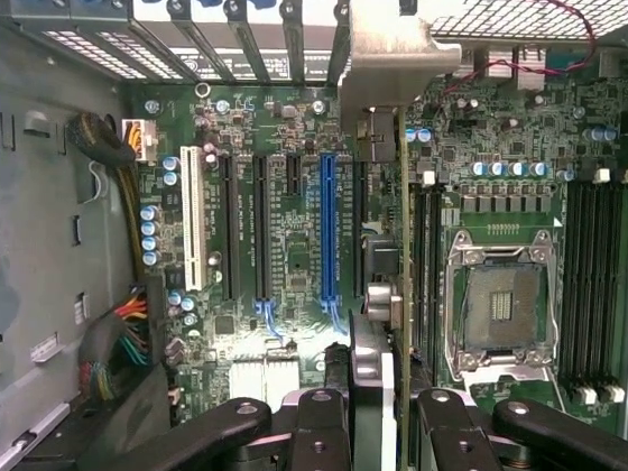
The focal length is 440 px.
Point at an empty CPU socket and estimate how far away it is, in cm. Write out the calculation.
Position in the image: (497, 304)
Edges: (500, 246), (500, 371)
Span in pixels = 371 - 246 = 125 px
True span: about 8.3 cm
Distance from the camera = focal length * true span / span in pixels = 440 * 8.3 / 125 = 29.2 cm
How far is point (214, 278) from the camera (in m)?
0.28
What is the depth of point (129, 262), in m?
0.27
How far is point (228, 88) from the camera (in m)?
0.27
